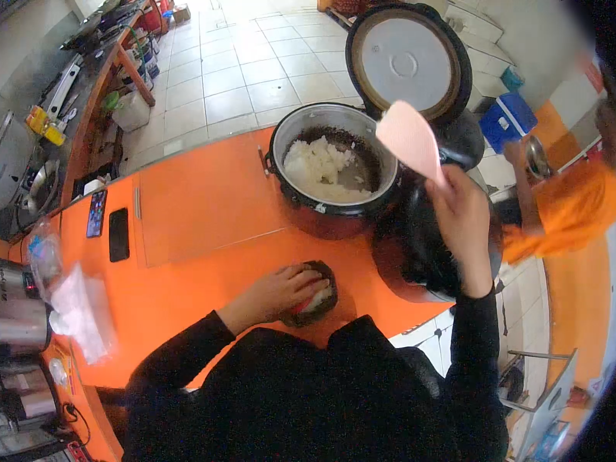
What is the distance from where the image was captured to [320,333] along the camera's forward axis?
18.75 inches

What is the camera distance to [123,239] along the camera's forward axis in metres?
0.544

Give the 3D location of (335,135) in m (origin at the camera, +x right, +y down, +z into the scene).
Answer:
(0.071, -0.228, 0.536)

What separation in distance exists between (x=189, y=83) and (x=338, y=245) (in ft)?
7.438

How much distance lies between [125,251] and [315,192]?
0.559m

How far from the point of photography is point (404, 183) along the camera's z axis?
42.6 cm

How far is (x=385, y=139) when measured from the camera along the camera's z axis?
0.933ft

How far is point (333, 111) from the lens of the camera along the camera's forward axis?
18.69 inches

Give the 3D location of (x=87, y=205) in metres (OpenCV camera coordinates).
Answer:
(-0.762, -0.091, 0.553)

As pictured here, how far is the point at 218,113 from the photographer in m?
1.648

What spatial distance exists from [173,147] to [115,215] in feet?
0.984

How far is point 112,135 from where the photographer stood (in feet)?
4.481

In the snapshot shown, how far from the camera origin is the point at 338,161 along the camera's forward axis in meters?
0.535

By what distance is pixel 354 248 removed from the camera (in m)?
0.491

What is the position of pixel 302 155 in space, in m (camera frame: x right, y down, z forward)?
(-0.011, -0.172, 0.521)
